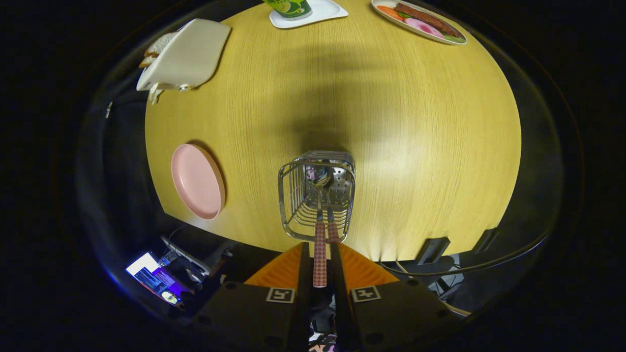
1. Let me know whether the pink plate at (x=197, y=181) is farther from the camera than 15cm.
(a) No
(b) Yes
(b) Yes
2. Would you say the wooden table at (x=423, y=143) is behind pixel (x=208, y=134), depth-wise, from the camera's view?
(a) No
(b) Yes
(a) No
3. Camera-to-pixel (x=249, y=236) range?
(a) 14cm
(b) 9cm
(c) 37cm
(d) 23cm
(c) 37cm
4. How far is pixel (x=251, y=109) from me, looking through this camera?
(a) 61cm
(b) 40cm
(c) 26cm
(c) 26cm
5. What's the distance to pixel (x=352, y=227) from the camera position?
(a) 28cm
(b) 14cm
(a) 28cm
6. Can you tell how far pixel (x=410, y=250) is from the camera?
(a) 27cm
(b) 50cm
(a) 27cm
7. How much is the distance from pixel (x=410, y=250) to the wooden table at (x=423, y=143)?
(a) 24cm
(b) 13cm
(a) 24cm
